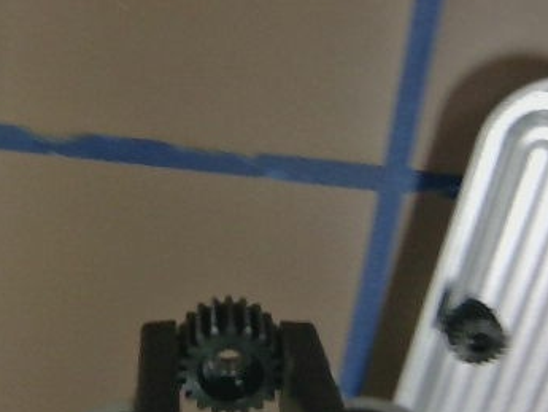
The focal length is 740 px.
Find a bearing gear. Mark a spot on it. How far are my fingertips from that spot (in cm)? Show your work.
Where the fingertips would meet: pixel (227, 368), depth ~ 16.0 cm
Bearing gear: pixel (231, 365), depth ~ 13.8 cm
Forward = object depth - fingertip depth = 13.8 - 16.0 = -2.2 cm
Right of the fingertips ~ -0.1 cm
Down from the fingertips ~ -0.9 cm
Total distance = sqrt(forward**2 + right**2 + down**2) = sqrt((-2.2)**2 + (-0.1)**2 + (-0.9)**2) = 2.4 cm
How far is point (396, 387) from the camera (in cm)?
31.9
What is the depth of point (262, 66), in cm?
26.7
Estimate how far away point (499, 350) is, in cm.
30.7
